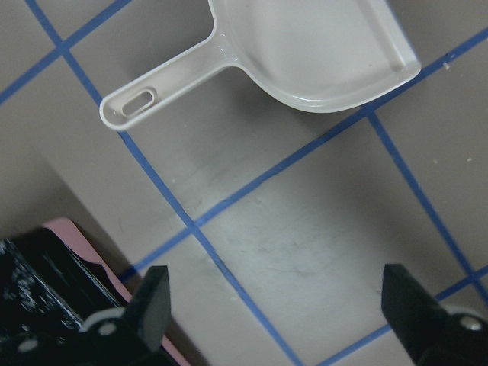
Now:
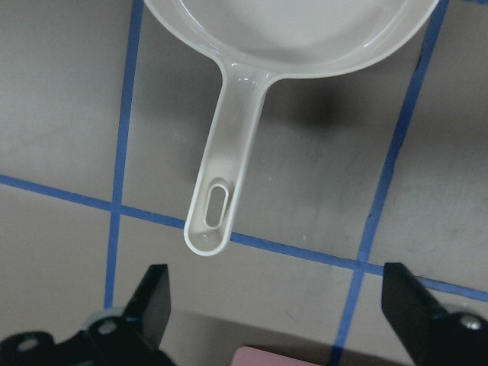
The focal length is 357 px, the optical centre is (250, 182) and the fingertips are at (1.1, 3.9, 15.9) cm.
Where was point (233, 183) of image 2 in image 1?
[161, 101]
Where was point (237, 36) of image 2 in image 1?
[240, 22]
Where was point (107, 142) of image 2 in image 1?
[99, 1]
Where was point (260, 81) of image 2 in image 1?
[229, 58]
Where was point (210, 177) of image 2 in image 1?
[149, 84]
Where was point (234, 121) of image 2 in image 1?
[194, 67]
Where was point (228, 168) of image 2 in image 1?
[164, 89]
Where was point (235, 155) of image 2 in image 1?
[175, 85]
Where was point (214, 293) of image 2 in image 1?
[80, 166]
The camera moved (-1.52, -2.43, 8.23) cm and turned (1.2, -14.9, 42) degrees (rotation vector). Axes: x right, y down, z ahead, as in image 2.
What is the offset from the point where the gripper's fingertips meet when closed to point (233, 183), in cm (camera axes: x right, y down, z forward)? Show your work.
Match in image 1: (161, 101)
Lens distortion: small
With the camera's turn undone = (161, 101) rotated by (-1.2, 14.9, -42) degrees = (221, 156)
Disparity in y = 156 − 183 = -27 px
Pixels from centre = 156 − 182 = -26 px
Depth = (focal length × move down − pixels from centre × move ahead) ÷ disparity = (357 × (-2.43) − (-26) × 8.23) ÷ (-27) = (-867.51 − (-213.98)) ÷ (-27) = -653.53 ÷ (-27) = 24.2 cm
Right of the camera = (x − centre x) × depth ÷ focal length = (233 − 250) × 24.2 ÷ 357 = -1.2 cm
Down from the camera = (y − centre y) × depth ÷ focal length = (183 − 182) × 24.2 ÷ 357 = 0.1 cm
Offset = (right, down, depth) − fingertips = (-1.2, 0.1, 24.2) − (1.1, 3.9, 15.9) = (-2.3, -3.8, 8.3) cm
Between the fingers? no
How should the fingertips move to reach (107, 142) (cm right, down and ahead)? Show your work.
Match in image 1: (99, 1)
Lens distortion: small, but the point shifts too little to triangulate reliably
Depth ≈ 32.8 cm
Right of the camera = (x − centre x) × depth ÷ focal length = (107 − 250) × 32.8 ÷ 357 = -13.1 cm
Down from the camera = (y − centre y) × depth ÷ focal length = (142 − 182) × 32.8 ÷ 357 = -3.7 cm
Offset = (right, down, depth) − fingertips = (-13.1, -3.7, 32.8) − (1.1, 3.9, 15.9) = (-14.2, -7.6, 16.9) cm
Between the fingers? no
